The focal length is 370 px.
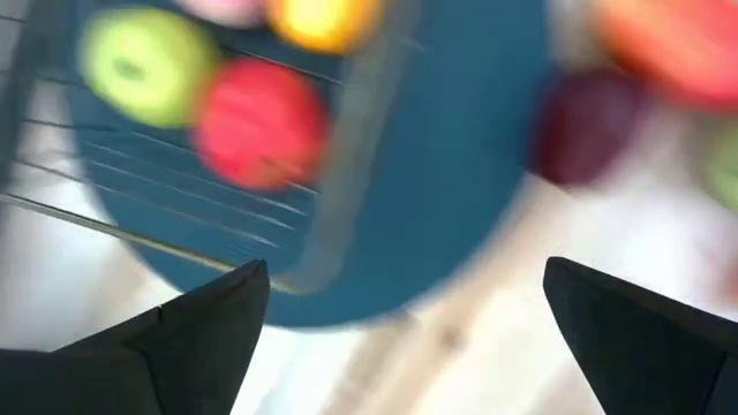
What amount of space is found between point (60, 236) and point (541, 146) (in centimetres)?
40.2

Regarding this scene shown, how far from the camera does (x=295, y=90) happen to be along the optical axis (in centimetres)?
24.0

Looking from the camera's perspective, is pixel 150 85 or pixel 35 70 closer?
pixel 150 85

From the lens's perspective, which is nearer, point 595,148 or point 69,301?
point 595,148

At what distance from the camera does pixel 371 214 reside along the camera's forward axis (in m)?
0.304

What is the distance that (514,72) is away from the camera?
0.276 m

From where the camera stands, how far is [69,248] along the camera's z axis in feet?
1.082

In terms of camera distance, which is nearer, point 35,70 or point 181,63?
point 181,63

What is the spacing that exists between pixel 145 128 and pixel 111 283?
146mm

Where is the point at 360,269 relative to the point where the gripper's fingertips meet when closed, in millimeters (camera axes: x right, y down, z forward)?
(-20, 30, 204)

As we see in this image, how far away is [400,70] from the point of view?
281mm

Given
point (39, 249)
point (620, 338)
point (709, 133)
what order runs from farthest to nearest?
point (39, 249) → point (709, 133) → point (620, 338)

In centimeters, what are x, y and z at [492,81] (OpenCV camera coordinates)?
(9.0, -9.7, 27.8)

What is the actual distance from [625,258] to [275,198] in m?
0.290

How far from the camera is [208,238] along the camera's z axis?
1.041ft

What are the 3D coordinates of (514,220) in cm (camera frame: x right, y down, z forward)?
(11.5, 0.8, 30.0)

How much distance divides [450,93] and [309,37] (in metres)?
0.111

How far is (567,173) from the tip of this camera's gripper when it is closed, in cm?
18.3

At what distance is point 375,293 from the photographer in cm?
31.7

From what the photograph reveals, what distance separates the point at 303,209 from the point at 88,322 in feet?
0.775

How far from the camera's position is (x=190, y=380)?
70 mm

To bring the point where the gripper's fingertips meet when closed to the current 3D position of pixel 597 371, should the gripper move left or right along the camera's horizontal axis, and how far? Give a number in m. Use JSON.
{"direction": "right", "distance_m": 0.042}

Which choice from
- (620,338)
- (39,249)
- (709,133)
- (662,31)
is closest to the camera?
(620,338)

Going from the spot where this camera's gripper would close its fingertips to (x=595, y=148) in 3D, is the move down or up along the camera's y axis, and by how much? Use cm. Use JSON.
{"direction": "up", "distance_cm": 5.9}

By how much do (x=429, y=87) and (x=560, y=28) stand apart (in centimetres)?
10.3

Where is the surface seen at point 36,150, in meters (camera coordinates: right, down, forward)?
(-0.282, -0.051, 0.310)

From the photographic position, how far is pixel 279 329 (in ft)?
1.089
